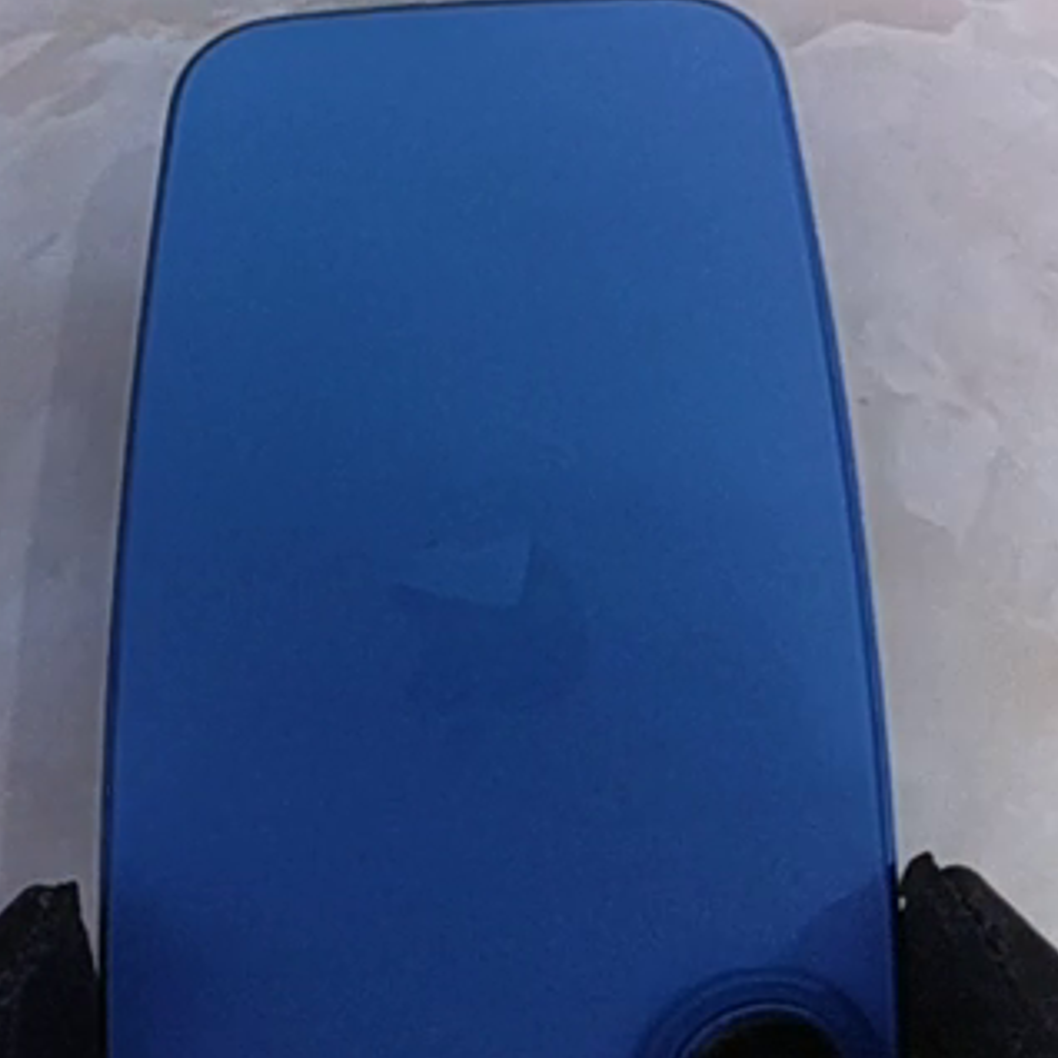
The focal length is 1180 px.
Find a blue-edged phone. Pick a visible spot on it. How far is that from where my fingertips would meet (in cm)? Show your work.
Where the fingertips would meet: pixel (497, 949), depth ≈ 9.4 cm
Blue-edged phone: pixel (497, 863), depth ≈ 9.2 cm
Forward = object depth - fingertip depth = 9.2 - 9.4 = -0.2 cm
Right of the fingertips ≈ 0.0 cm
Down from the fingertips ≈ -1.0 cm
Distance = √(forward² + right² + down²) = √((-0.2)² + 0.0² + (-1.0)²) = 1.0 cm
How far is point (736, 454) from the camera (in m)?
0.11
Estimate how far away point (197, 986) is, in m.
0.09
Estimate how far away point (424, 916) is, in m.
0.09
